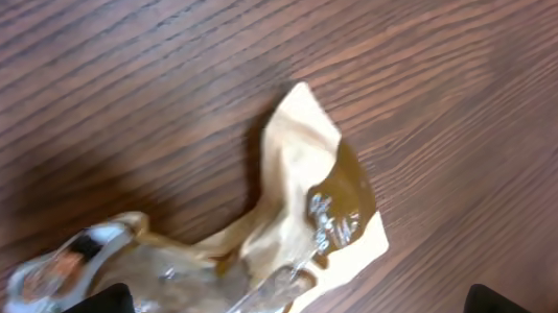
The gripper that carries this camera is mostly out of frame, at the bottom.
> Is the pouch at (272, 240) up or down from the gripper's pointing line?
Go down.
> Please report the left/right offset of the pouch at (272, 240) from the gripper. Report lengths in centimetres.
That's 1.1 cm left.
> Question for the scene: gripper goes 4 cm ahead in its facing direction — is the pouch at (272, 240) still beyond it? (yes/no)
Yes.
